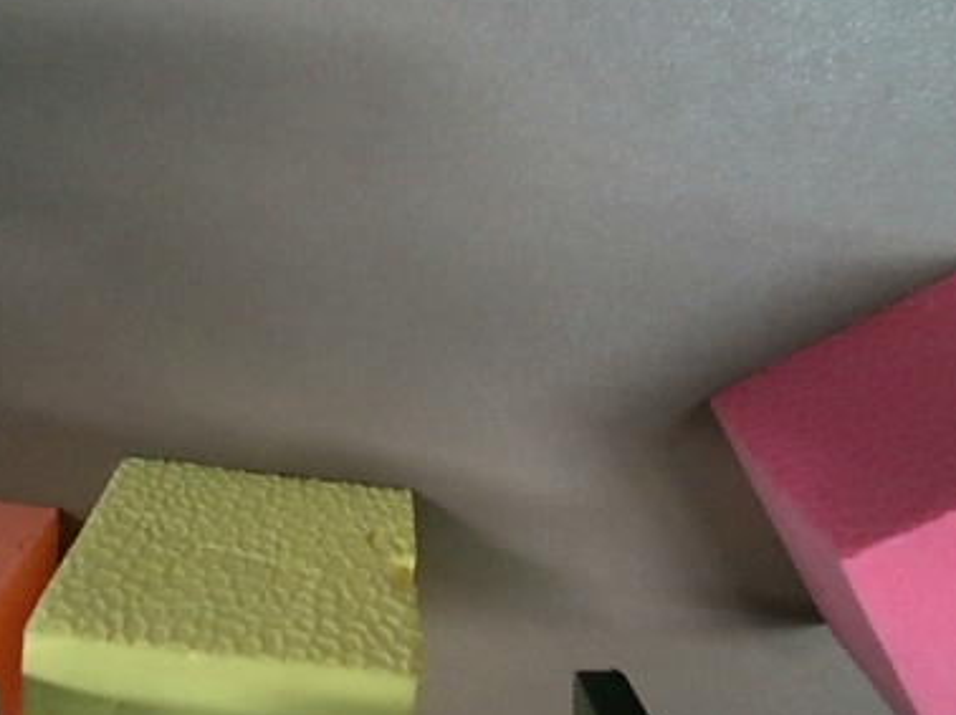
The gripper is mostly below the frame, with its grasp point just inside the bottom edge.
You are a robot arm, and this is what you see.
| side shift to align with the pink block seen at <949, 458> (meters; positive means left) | -0.10 |
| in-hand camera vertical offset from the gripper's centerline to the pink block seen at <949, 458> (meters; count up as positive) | 0.04 |
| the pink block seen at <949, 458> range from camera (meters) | 0.14 |
